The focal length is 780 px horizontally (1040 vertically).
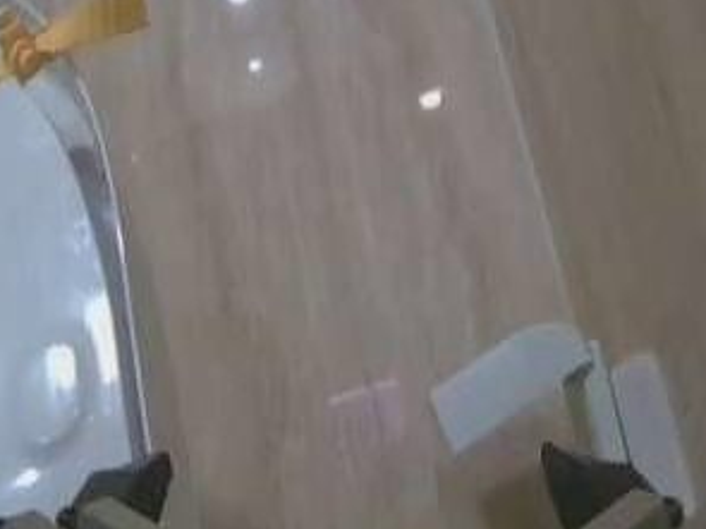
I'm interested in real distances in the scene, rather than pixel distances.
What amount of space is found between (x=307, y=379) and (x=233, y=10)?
27.3 cm

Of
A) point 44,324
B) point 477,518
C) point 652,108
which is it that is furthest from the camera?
point 477,518

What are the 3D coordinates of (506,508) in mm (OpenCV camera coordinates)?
(113, 137, 577)

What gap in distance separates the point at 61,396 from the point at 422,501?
1.048ft

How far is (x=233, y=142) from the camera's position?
0.67 metres

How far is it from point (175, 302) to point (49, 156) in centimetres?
25.1

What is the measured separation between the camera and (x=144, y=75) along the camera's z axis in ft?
2.25

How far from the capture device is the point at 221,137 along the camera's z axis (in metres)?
0.67

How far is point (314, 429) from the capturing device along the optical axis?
59.2cm

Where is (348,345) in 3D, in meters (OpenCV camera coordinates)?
(-0.004, 0.049, 0.611)

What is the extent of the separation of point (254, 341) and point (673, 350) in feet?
1.05

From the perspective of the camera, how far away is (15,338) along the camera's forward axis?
1.121ft

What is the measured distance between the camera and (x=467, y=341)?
0.61m

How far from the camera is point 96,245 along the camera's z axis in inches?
13.89

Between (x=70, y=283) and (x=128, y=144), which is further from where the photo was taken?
(x=128, y=144)

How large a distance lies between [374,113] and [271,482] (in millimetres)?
251

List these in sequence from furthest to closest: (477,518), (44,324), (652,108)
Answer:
(477,518) → (652,108) → (44,324)

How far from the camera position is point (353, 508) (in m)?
0.57

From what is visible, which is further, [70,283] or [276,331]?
[276,331]

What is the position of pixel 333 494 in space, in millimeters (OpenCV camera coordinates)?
(-15, 130, 578)

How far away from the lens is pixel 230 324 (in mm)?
619

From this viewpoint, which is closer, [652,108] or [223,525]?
[652,108]

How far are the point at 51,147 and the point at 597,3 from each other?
12.34 inches
